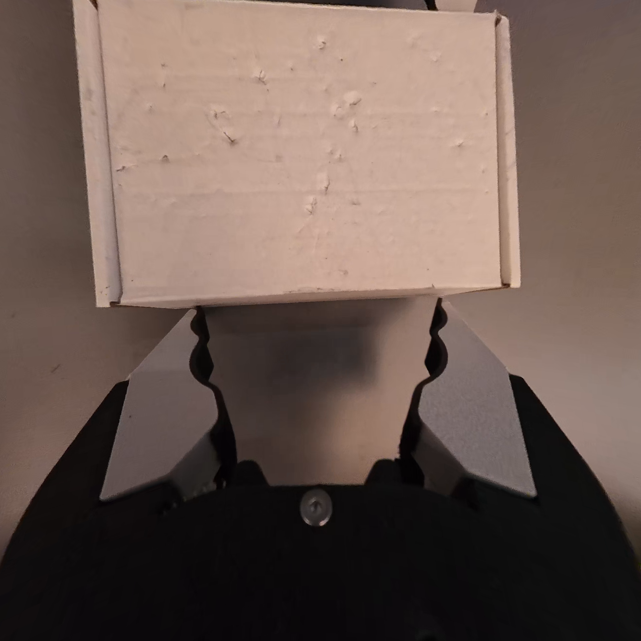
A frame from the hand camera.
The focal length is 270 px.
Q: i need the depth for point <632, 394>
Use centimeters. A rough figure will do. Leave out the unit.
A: 18
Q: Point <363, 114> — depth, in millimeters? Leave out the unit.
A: 101
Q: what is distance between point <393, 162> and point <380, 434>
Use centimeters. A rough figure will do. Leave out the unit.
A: 14
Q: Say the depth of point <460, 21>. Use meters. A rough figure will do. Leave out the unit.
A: 0.10
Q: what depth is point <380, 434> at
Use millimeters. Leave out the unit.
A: 164
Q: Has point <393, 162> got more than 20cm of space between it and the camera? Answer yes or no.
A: No.
